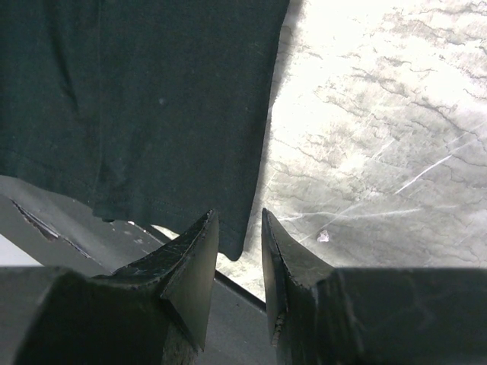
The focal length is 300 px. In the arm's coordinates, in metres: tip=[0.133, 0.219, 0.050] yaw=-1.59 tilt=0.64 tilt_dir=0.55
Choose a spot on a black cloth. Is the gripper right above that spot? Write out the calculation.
Black cloth: at (135, 100)
Going straight down, the gripper lands at: (266, 189)
Offset right in the image ≈ -0.087 m
Offset up in the image ≈ 0.052 m
Image right, in the arm's axes = (cos(yaw), sin(yaw)) = (cos(-1.59), sin(-1.59)) = (-0.019, -1.000)
Image up, in the arm's axes = (-sin(yaw), cos(yaw)) = (1.000, -0.019)
Move = offset right * image right + offset up * image up = -0.087 * (-0.019, -1.000) + 0.052 * (1.000, -0.019) = (0.054, 0.086) m
Goal = tip + move = (0.133, 0.219) + (0.054, 0.086) = (0.187, 0.305) m
Length of the move = sqrt(0.054^2 + 0.086^2) = 0.102 m
Lined up (within 0.02 m)? 0.102 >= 0.02, so no
